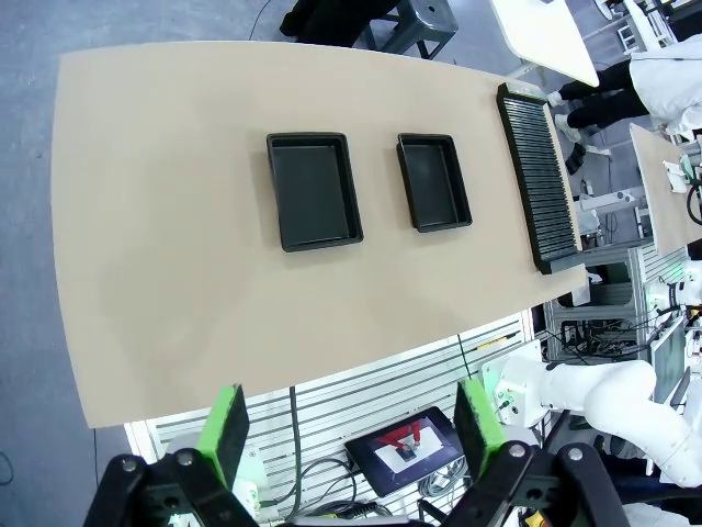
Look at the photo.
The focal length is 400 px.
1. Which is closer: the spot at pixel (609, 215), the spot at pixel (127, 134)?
The spot at pixel (127, 134)
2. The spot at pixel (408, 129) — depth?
74.8 centimetres
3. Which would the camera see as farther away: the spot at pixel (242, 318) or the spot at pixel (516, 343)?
The spot at pixel (516, 343)
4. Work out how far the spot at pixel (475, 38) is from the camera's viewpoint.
218.9 centimetres
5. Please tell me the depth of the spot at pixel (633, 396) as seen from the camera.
64.3 centimetres
